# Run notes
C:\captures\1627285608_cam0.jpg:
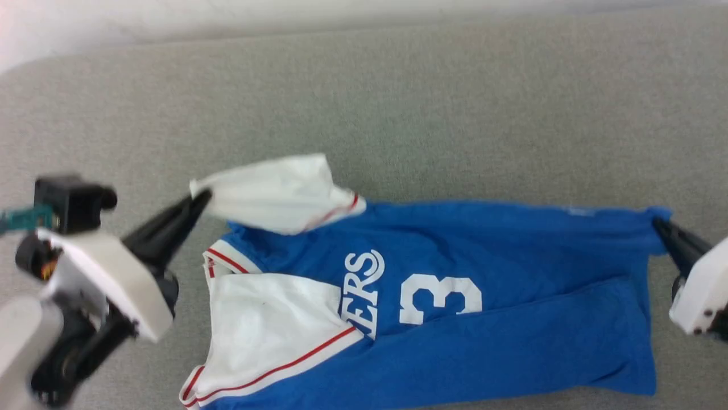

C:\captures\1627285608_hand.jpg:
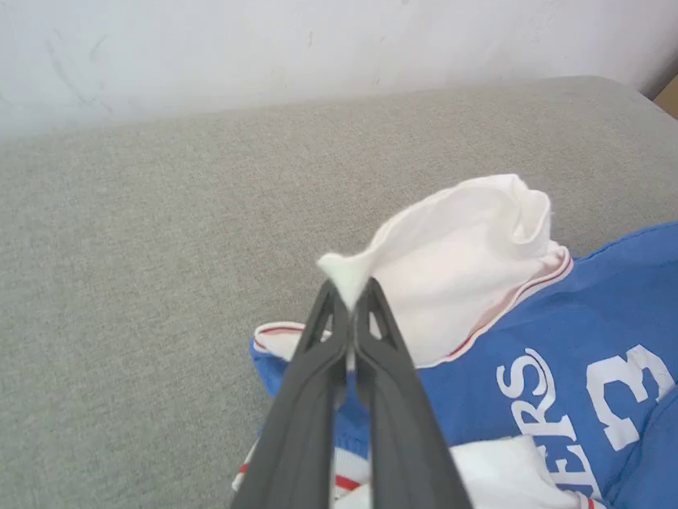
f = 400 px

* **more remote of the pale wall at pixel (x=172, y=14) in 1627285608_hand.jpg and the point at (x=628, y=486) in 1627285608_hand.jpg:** the pale wall at pixel (x=172, y=14) in 1627285608_hand.jpg
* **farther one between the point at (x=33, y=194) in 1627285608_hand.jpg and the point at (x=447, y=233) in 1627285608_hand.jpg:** the point at (x=33, y=194) in 1627285608_hand.jpg
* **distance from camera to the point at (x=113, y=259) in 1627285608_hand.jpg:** 24.9 cm
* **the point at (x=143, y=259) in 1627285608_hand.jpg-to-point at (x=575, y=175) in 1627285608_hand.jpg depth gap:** 13.3 cm
